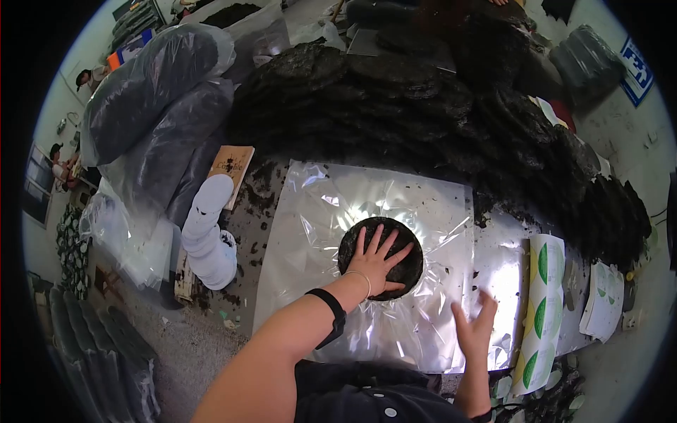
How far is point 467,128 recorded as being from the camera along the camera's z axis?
1.475 feet

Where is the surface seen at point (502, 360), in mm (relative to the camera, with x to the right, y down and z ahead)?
(432, 408, 427)

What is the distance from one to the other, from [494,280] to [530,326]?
0.198 meters

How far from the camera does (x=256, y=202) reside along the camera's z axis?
555 mm

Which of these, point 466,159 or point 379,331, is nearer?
point 379,331

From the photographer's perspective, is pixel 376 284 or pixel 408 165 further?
pixel 408 165

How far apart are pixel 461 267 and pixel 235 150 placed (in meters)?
0.736

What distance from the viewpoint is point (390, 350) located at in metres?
0.398

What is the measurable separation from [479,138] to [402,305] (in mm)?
436

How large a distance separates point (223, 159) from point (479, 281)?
0.835m

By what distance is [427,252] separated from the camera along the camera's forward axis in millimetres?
477

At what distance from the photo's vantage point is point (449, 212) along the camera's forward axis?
1.778 ft

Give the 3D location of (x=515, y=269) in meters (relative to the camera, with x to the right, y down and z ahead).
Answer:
(0.482, 0.144, 0.509)

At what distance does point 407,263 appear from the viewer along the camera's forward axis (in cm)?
46.4

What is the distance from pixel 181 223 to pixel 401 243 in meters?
0.607

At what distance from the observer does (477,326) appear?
0.305 m

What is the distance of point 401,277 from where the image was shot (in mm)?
460

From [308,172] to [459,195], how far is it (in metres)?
0.420

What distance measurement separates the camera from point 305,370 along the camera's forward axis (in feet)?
1.278

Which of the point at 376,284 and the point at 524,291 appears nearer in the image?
the point at 376,284

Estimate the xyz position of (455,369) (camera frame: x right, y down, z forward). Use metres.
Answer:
(0.261, 0.386, 0.424)
